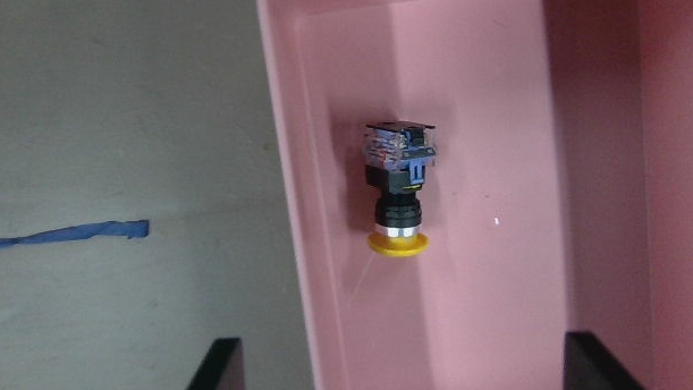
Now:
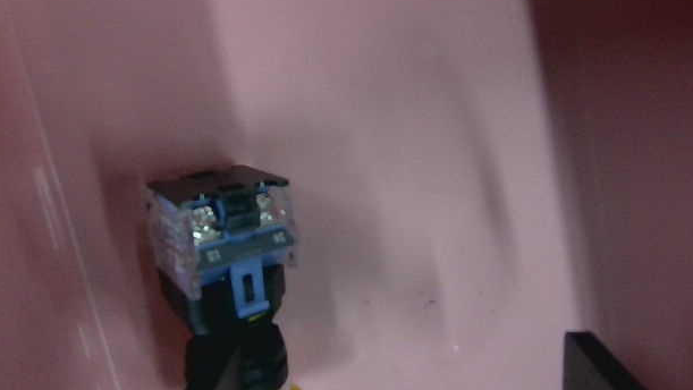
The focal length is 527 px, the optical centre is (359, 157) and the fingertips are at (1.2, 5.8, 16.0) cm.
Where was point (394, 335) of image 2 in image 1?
[467, 212]
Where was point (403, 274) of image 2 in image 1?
[474, 181]
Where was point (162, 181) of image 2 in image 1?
[371, 125]
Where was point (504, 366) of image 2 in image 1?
[520, 233]
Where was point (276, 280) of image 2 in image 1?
[424, 172]
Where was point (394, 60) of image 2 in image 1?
[479, 74]
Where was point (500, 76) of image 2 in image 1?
[530, 86]
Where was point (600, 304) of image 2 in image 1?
[572, 207]
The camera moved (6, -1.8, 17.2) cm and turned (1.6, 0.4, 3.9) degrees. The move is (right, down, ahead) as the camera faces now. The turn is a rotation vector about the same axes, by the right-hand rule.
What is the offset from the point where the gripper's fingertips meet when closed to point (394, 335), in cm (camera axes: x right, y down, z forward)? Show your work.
Match in image 1: (467, 212)
Lens distortion: small
Without the rotation = (467, 212) rotated by (-1.6, -0.4, -3.9) degrees = (467, 219)
Parallax in y = 219 − 335 = -116 px
Pixels from centre = 219 − 157 = 62 px
Depth = (focal length × move down − pixels from centre × move ahead) ÷ parallax = (527 × (-1.8) − 62 × 17.2) ÷ (-116) = (-948.6 − 1066.4) ÷ (-116) = -2015 ÷ (-116) = 17.4 cm
Right of the camera = (x − centre x) × depth ÷ focal length = (394 − 359) × 17.4 ÷ 527 = 1.2 cm
Down from the camera = (y − centre y) × depth ÷ focal length = (335 − 157) × 17.4 ÷ 527 = 5.9 cm
Offset = (right, down, depth) − fingertips = (1.2, 5.9, 17.4) − (1.2, 5.8, 16.0) = (0.0, 0.1, 1.4) cm
Between the fingers? maybe
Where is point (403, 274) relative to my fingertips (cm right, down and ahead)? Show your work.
Match in image 1: (474, 181)
Lens distortion: small
Without the rotation = (474, 181) rotated by (-1.6, -0.4, -3.9) degrees = (472, 188)
Parallax in y = 188 − 274 = -86 px
Pixels from centre = 188 − 157 = 31 px
Depth = (focal length × move down − pixels from centre × move ahead) ÷ parallax = (527 × (-1.8) − 31 × 17.2) ÷ (-86) = (-948.6 − 533.2) ÷ (-86) = -1481.8 ÷ (-86) = 17.2 cm
Right of the camera = (x − centre x) × depth ÷ focal length = (403 − 359) × 17.2 ÷ 527 = 1.4 cm
Down from the camera = (y − centre y) × depth ÷ focal length = (274 − 157) × 17.2 ÷ 527 = 3.8 cm
Offset = (right, down, depth) − fingertips = (1.4, 3.8, 17.2) − (1.2, 5.8, 16.0) = (0.2, -2.0, 1.2) cm
Between the fingers? maybe
